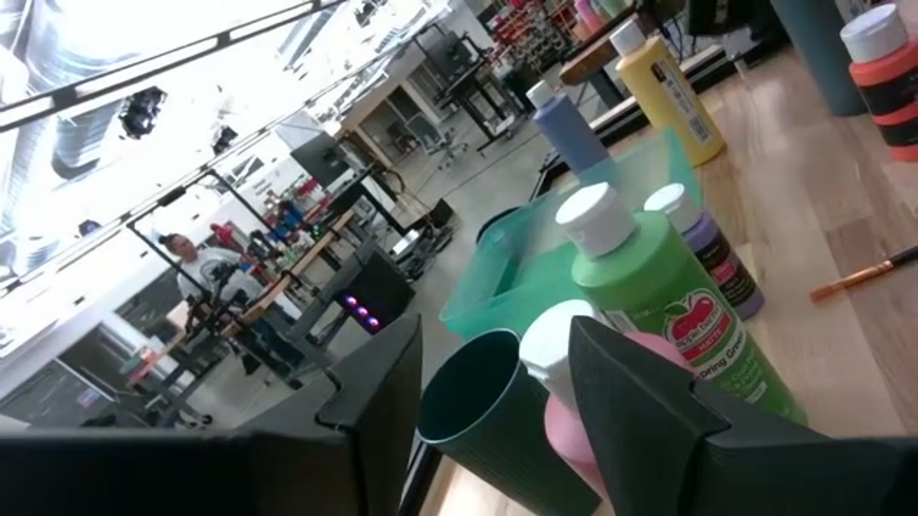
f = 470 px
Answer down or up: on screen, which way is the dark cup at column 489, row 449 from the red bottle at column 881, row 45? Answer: Down
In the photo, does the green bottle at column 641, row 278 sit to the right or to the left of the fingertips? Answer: Right
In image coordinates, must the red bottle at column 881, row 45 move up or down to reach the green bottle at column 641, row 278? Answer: Down
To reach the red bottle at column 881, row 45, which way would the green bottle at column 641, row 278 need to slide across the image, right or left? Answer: Right
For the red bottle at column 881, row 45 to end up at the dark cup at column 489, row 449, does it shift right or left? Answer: Left
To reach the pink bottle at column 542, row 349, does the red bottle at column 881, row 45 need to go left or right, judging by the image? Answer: Left
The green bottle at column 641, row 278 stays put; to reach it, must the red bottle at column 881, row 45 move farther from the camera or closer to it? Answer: Closer
